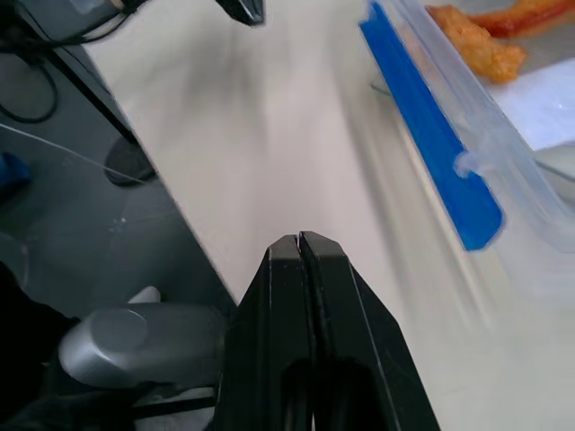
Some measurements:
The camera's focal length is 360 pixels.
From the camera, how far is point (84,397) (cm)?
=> Maybe 32.4 cm.
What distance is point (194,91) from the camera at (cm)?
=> 32.6 cm or so.
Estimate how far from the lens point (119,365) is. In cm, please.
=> Somewhere near 33.6 cm.
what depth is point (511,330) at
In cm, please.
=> Maybe 14.9 cm.
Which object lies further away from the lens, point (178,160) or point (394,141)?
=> Point (178,160) is further.
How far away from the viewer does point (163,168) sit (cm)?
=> Somewhere near 27.9 cm.
